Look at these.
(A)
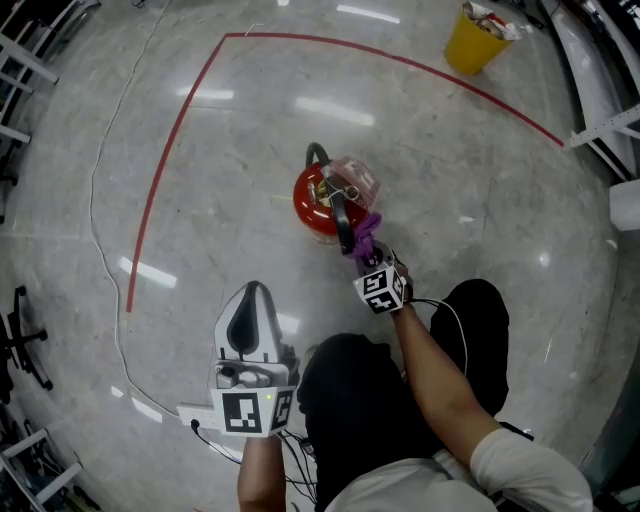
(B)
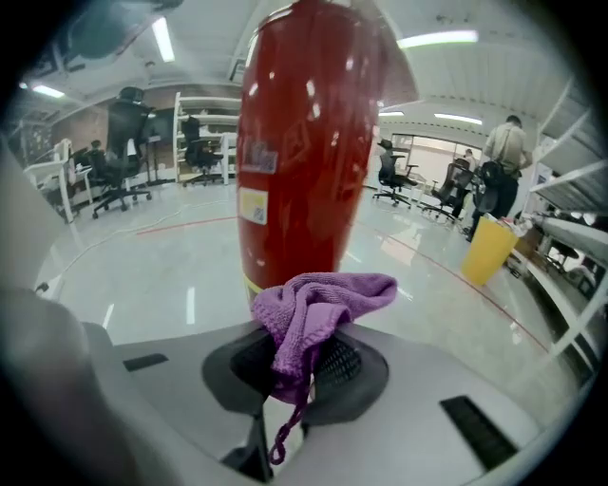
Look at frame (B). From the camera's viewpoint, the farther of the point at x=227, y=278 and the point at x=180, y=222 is the point at x=180, y=222.
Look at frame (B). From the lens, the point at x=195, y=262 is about 36.6 centimetres away.
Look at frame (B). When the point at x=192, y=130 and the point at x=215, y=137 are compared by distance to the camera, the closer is the point at x=192, y=130.
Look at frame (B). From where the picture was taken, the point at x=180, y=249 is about 41.2 centimetres away.
